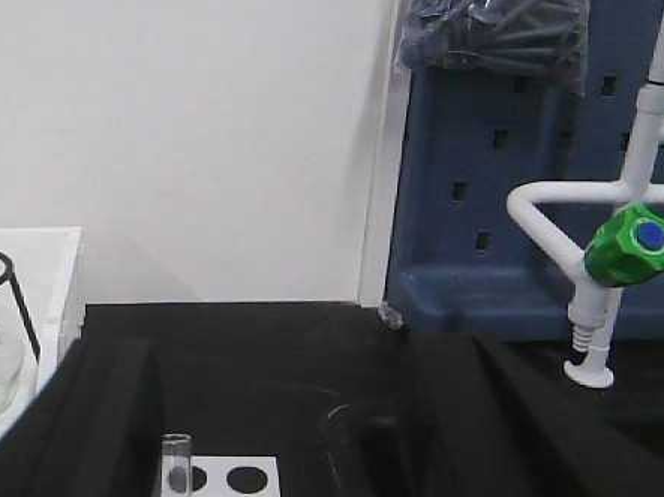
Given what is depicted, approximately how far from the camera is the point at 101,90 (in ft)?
2.25

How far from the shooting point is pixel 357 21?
0.71 m

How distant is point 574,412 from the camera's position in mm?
96

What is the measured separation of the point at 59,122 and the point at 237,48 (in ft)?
0.60

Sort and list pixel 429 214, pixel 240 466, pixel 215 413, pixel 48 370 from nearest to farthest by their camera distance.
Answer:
pixel 240 466 < pixel 48 370 < pixel 215 413 < pixel 429 214

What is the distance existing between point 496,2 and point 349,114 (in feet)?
0.59

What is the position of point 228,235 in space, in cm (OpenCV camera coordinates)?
(-10.8, -1.3, 77.3)

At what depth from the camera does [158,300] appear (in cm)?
78.7

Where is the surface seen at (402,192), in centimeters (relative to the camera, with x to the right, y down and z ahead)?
(7.2, -5.8, 77.1)

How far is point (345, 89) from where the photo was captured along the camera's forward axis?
2.407 ft

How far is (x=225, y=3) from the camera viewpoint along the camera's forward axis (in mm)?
675

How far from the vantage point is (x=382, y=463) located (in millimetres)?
602

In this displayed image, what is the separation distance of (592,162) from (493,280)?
0.521 ft

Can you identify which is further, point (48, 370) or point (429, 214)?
point (429, 214)

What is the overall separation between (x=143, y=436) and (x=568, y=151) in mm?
740

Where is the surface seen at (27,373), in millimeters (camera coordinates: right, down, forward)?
(-244, 100, 596)

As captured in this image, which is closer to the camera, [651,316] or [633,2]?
[633,2]

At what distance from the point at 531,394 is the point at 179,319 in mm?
687

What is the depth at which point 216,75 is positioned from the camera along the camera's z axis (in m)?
0.70

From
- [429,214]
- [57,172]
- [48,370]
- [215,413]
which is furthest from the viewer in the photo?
[429,214]

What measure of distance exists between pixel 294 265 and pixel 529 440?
71.4 centimetres

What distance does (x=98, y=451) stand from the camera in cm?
8.6

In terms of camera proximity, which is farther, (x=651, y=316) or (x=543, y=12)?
(x=651, y=316)
